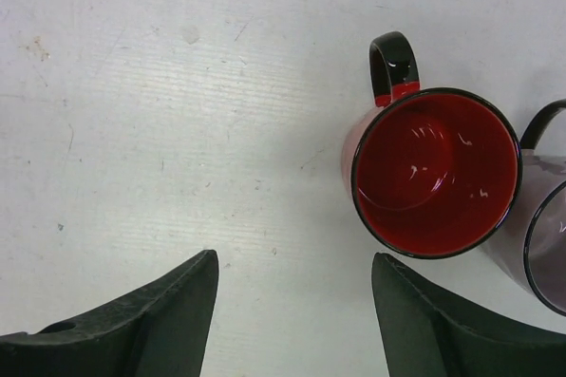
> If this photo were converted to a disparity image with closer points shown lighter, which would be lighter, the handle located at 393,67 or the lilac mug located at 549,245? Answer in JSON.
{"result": "the handle"}
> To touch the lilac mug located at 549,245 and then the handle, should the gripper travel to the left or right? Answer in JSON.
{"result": "left"}
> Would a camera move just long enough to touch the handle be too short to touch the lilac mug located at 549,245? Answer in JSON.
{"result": "yes"}
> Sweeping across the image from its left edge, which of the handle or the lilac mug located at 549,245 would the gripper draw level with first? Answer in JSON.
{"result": "the handle"}
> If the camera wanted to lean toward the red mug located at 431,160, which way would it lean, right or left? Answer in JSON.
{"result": "right"}
